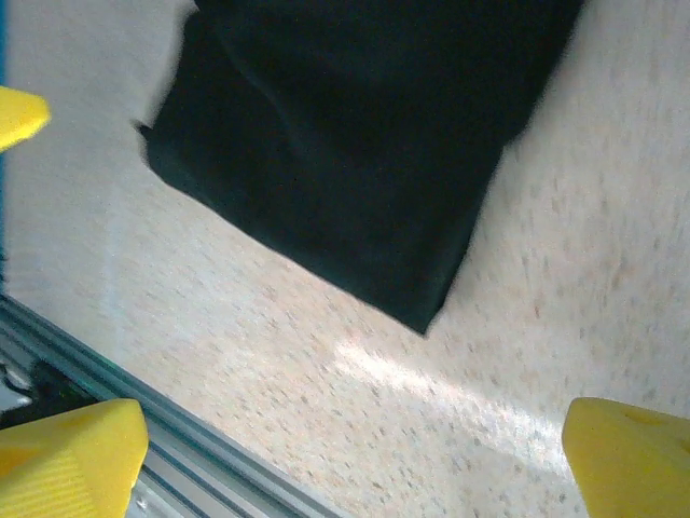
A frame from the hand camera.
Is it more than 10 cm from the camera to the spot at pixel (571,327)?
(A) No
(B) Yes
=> B
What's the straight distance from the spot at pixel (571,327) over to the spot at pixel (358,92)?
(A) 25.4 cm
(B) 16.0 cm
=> B
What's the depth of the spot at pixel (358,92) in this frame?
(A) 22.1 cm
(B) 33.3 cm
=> A
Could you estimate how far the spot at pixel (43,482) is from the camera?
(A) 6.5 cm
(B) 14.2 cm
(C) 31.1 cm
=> A
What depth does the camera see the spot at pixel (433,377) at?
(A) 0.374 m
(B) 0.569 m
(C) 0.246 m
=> C
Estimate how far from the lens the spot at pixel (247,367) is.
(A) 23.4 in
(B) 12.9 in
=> B
